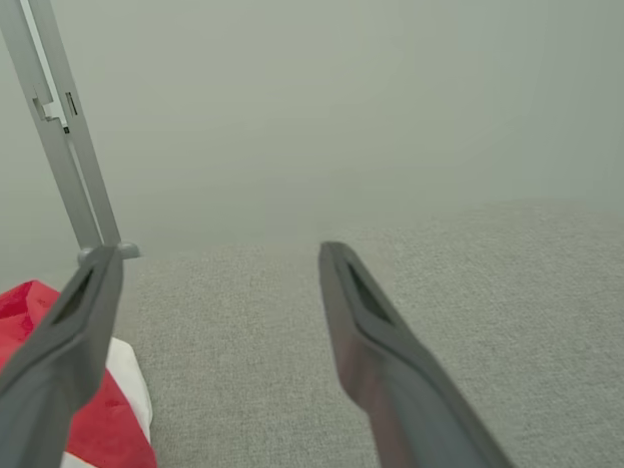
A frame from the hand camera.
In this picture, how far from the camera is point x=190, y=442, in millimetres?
270mm
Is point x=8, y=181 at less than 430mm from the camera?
nope
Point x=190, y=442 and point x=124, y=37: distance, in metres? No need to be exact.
0.61m
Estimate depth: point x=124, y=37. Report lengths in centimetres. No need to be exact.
67cm
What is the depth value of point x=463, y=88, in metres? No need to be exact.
0.80m
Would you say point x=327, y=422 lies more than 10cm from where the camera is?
yep
